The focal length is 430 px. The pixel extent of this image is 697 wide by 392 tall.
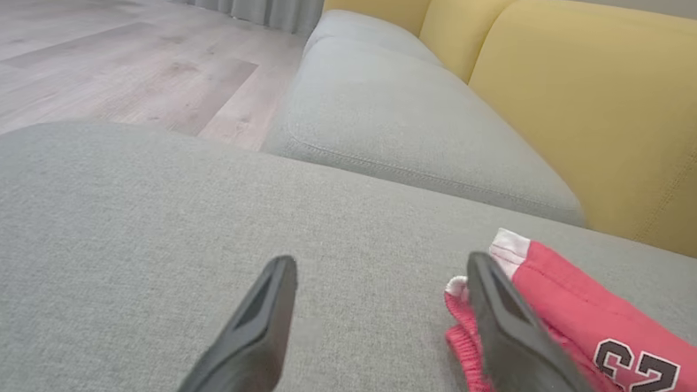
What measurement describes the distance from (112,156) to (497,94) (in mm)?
1194

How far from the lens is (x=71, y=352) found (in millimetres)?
209

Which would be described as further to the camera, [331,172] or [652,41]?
[652,41]

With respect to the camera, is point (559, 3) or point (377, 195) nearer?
point (377, 195)

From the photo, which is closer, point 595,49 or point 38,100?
point 595,49

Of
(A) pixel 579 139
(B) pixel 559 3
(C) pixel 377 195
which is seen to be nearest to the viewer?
(C) pixel 377 195

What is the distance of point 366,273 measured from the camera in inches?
12.15

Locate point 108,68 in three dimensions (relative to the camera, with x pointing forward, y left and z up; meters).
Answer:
(1.726, 0.907, 0.481)

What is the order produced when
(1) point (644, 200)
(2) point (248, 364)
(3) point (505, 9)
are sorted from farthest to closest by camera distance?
(3) point (505, 9) > (1) point (644, 200) > (2) point (248, 364)

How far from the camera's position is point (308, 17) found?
3.64m

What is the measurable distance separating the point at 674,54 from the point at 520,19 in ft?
2.40

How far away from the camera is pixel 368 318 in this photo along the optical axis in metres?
0.27

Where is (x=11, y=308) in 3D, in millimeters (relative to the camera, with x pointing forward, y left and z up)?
(224, 173, -58)

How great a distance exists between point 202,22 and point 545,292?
3239mm

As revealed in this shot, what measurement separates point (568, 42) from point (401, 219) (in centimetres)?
87.6

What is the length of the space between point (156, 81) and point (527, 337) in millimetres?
1878

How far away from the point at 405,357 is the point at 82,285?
7.40 inches

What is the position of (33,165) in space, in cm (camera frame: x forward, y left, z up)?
(35.6, 24.9, 2.3)

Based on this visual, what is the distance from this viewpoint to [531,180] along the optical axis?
71.6cm

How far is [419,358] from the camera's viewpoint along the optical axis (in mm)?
249

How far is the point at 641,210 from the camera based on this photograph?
0.67 m

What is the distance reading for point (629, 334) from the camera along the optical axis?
0.660 feet

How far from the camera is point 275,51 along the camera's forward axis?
282.3 centimetres
